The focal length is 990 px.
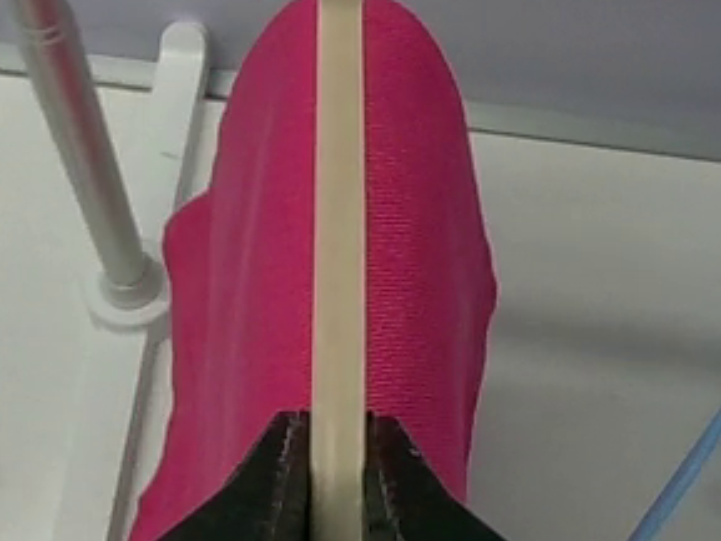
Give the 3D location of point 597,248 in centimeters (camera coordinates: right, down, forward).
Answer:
(14.4, -1.4, 60.6)

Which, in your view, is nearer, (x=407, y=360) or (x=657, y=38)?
(x=407, y=360)

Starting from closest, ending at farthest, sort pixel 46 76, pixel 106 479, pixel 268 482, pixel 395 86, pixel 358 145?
pixel 268 482 < pixel 358 145 < pixel 395 86 < pixel 46 76 < pixel 106 479

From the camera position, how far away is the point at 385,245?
0.230 metres

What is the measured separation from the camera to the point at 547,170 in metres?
0.630

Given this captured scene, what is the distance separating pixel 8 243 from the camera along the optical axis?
59.6 cm

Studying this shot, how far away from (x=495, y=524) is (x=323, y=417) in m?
0.433

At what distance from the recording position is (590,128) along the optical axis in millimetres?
651

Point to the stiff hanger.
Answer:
(343, 175)

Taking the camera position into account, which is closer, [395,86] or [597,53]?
[395,86]

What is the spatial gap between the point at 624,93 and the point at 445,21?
0.427 feet

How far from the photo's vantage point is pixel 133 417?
1.764 feet

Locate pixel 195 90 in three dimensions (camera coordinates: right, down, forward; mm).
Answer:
(-105, -114, 628)

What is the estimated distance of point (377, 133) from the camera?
0.803 ft

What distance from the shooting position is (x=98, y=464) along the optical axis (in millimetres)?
524

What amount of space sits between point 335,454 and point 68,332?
0.483 metres

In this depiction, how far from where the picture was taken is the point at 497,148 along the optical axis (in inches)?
25.10

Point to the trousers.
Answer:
(243, 253)

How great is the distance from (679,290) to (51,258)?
38.0 centimetres
